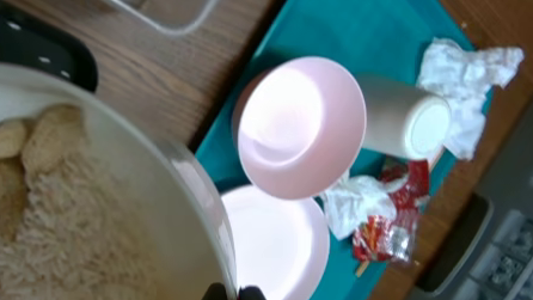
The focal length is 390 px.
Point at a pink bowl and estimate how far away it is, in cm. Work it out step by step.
Pixel: (300, 108)
Edge pixels: (236, 146), (364, 110)
Apparent size = √((364 - 236)² + (146 - 110)²) = 133 px
Real size ≈ 11.2 cm
Distance from the camera = focal length × real size / apparent size = 390 × 11.2 / 133 = 32.8 cm
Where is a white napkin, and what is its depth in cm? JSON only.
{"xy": [460, 73], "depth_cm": 40.0}
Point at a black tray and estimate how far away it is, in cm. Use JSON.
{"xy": [13, 38], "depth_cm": 25.1}
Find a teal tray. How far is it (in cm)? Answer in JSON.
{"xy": [365, 17], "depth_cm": 35.9}
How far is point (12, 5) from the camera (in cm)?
24.5
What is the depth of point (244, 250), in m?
0.393
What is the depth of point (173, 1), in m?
0.288
